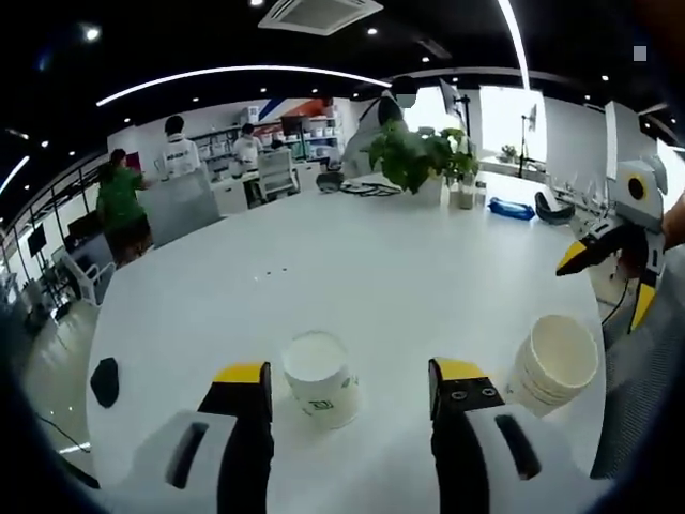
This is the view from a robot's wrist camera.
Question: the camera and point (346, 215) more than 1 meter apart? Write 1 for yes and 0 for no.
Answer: 0

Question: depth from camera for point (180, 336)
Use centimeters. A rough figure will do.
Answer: Looks like 28 centimeters.

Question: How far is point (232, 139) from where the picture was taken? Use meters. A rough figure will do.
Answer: About 4.05 meters.

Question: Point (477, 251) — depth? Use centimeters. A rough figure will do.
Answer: About 45 centimeters from the camera.

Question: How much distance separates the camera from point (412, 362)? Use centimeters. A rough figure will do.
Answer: 24 centimeters.

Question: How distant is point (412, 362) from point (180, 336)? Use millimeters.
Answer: That's roughly 355 millimeters.

